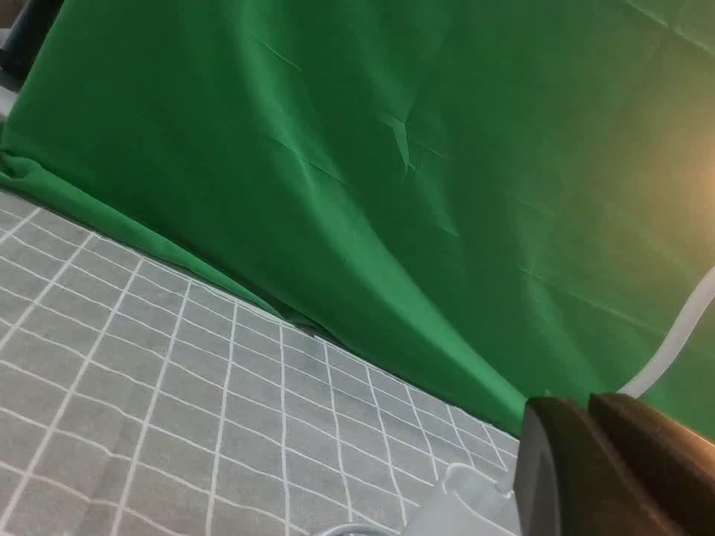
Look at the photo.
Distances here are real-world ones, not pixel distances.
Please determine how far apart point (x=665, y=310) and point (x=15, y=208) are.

roughly 613 millimeters

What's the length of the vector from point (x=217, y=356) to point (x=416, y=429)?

roughly 187 millimeters

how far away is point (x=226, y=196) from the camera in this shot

roughly 598 millimeters

